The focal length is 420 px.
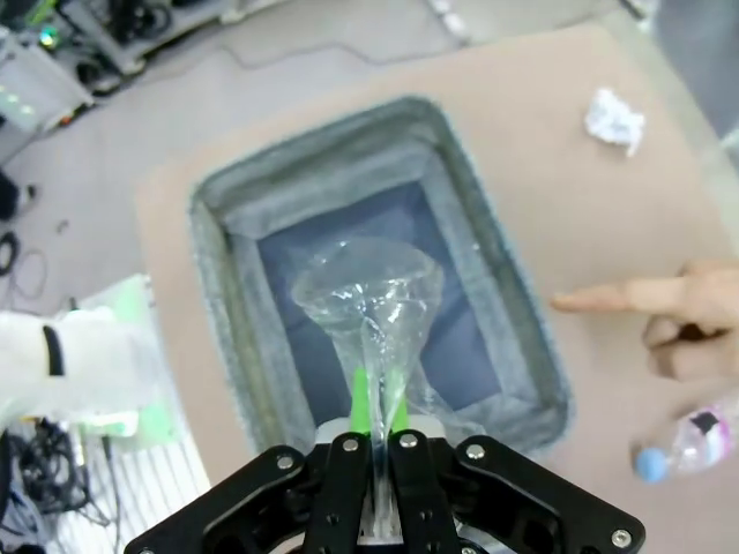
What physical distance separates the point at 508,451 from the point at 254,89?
5.446ft

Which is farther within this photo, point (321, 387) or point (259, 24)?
point (259, 24)

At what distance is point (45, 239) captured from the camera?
1.481m

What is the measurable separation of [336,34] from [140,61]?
0.925 m

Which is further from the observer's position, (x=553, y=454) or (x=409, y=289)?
(x=553, y=454)

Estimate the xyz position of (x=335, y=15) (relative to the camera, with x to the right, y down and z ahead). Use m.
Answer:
(-0.137, -1.136, 1.512)

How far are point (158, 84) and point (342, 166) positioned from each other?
5.489 ft

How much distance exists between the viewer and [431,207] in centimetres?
37.2

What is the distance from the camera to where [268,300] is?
1.227 ft

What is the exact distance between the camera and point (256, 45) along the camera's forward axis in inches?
59.92

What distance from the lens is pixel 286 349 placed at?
1.198ft

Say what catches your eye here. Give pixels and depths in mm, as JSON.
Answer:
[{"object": "crumpled white paper wad", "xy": [614, 118], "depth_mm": 351}]

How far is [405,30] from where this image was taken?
1453mm

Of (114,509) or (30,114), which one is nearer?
(114,509)

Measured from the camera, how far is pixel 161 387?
1.691ft

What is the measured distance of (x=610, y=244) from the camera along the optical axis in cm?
35.6

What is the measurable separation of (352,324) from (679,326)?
0.664 feet

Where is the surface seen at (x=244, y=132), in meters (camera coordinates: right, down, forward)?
(-0.133, -0.166, 0.420)
